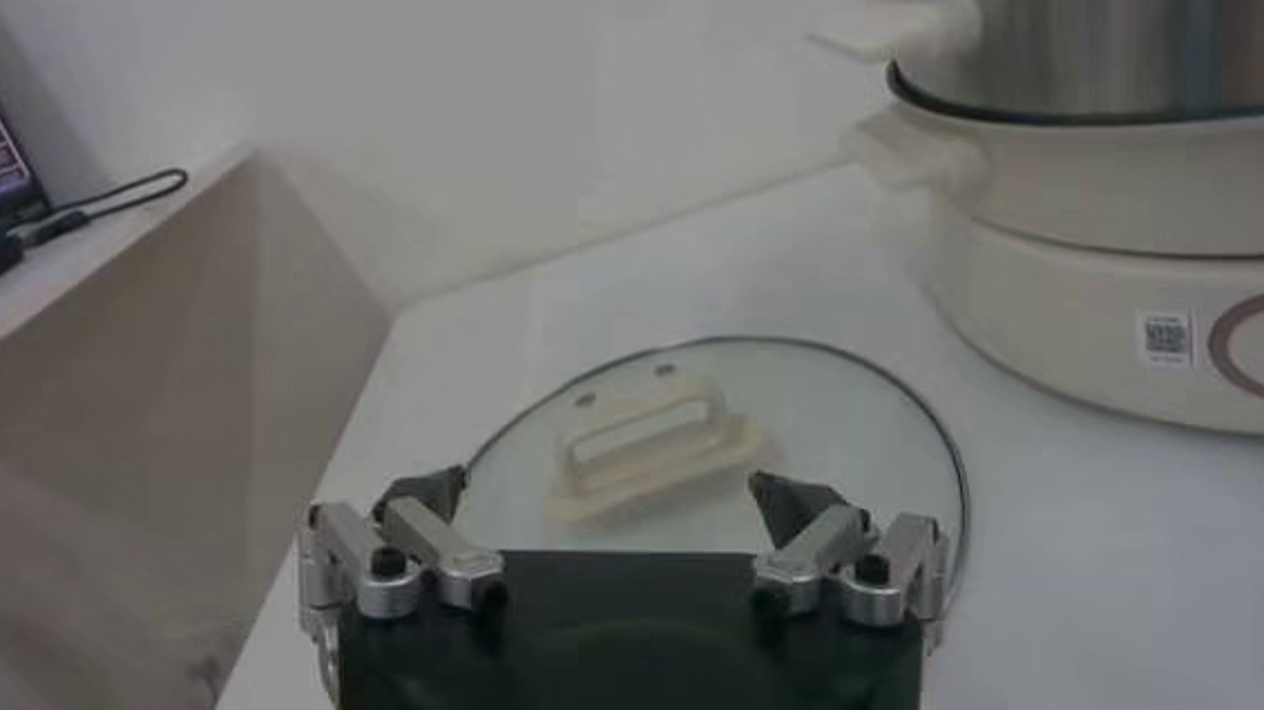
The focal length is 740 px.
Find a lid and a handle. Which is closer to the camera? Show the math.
Lid: at (615, 472), depth: about 35.7 cm
Handle: at (898, 25), depth: about 29.8 cm
Compare the depths: 29.8 < 35.7
Closer to the camera: handle
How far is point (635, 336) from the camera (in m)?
0.534
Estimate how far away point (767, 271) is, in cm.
54.8
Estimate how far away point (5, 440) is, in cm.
81.2
